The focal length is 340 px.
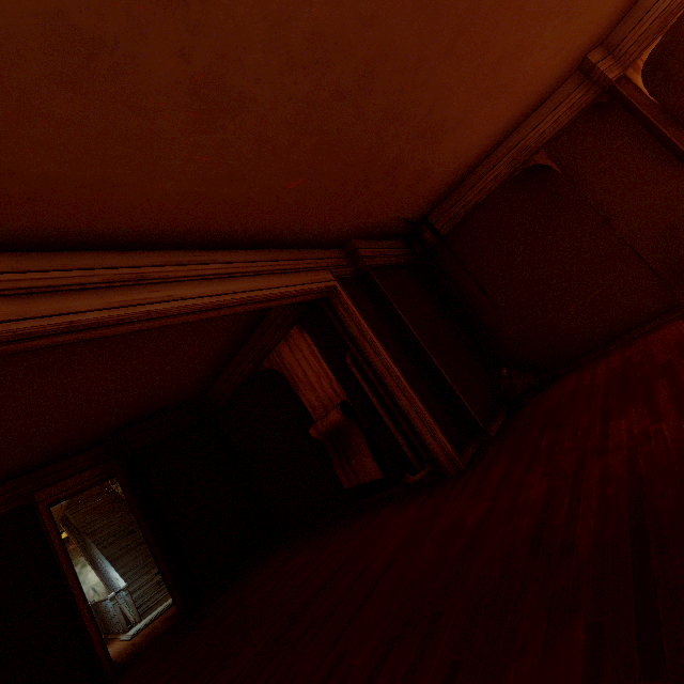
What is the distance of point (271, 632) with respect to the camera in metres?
3.58

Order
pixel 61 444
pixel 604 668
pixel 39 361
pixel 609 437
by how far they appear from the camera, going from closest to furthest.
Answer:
1. pixel 604 668
2. pixel 609 437
3. pixel 39 361
4. pixel 61 444

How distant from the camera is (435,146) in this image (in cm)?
480

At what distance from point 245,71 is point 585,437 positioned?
4.28 m

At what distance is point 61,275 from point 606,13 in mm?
6949

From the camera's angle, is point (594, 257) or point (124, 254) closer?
point (124, 254)

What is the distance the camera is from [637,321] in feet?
17.6

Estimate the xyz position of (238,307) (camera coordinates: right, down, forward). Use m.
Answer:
(-1.19, -0.40, 3.93)

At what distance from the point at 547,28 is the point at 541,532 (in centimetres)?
534

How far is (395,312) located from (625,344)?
3573 millimetres

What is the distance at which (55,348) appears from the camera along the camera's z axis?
3.89 metres

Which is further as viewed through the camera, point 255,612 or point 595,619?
point 255,612

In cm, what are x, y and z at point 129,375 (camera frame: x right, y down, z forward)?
(-338, 54, 545)

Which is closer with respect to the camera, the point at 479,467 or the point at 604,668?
the point at 604,668

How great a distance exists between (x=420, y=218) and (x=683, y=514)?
5937mm

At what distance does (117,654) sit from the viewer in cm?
718

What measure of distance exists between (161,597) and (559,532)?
1103 centimetres

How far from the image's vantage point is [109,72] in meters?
2.04

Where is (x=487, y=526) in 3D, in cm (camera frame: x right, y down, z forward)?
(124, 156, 290)

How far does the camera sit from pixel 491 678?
1629 mm

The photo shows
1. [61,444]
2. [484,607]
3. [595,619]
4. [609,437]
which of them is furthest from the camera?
[61,444]

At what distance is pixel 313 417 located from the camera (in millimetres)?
6434

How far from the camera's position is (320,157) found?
368cm
